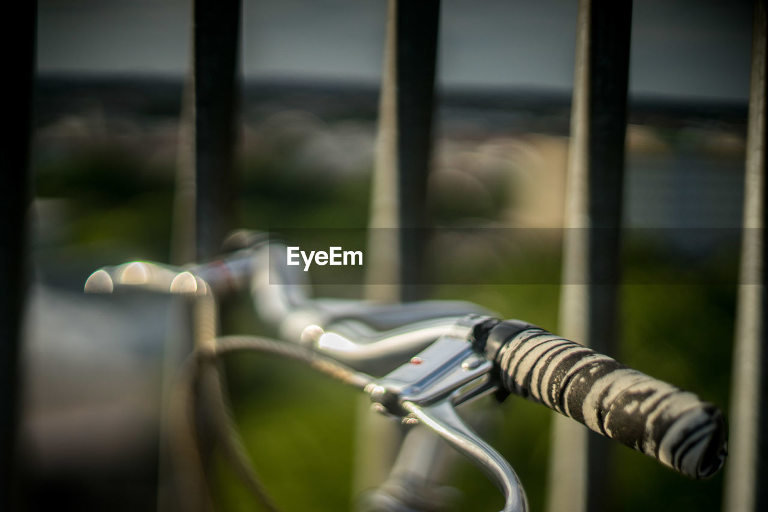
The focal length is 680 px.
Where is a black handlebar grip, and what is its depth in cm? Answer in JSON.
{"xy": [609, 397], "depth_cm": 28.1}
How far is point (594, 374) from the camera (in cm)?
29.1
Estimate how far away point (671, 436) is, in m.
0.262
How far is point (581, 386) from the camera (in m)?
0.292
